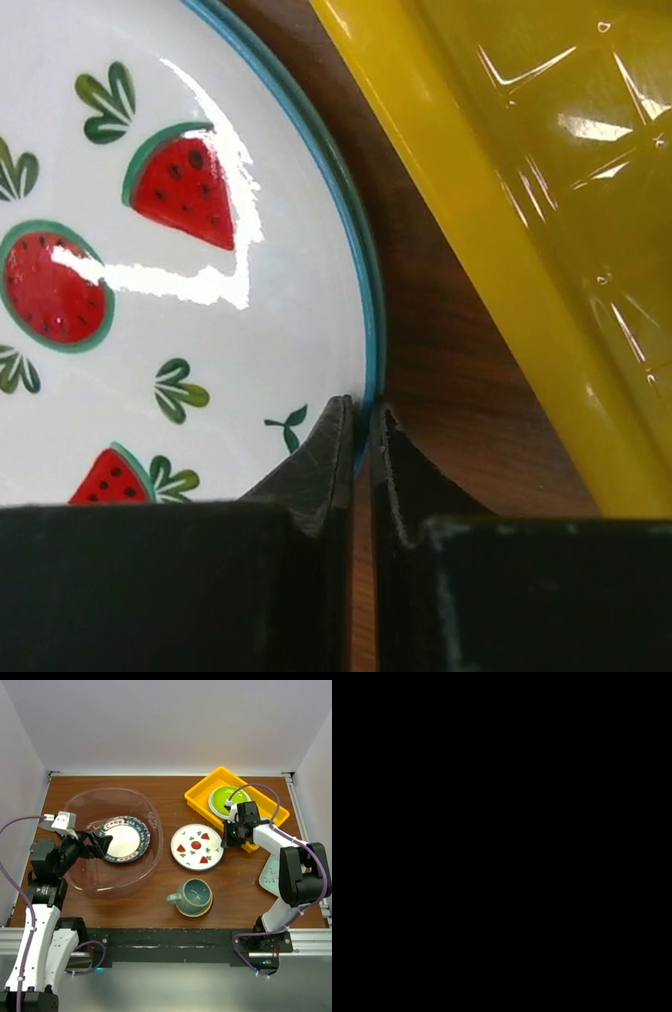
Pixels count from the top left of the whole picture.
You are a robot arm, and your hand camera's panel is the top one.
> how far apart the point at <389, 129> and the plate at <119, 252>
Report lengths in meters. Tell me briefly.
The distance is about 0.110 metres.
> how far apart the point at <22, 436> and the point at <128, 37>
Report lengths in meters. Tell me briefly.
The distance is about 0.142 metres.
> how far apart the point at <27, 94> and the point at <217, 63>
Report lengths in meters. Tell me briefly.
The distance is about 0.061 metres.
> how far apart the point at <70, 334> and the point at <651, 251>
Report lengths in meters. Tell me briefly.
The distance is about 0.177 metres.
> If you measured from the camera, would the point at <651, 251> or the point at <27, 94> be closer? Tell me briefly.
The point at <651, 251> is nearer the lens.
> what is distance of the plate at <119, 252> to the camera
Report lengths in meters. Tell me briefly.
Depth: 0.170 metres.
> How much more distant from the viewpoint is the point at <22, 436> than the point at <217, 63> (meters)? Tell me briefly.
It's 0.064 metres farther away.
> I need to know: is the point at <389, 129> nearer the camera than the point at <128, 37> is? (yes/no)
Yes
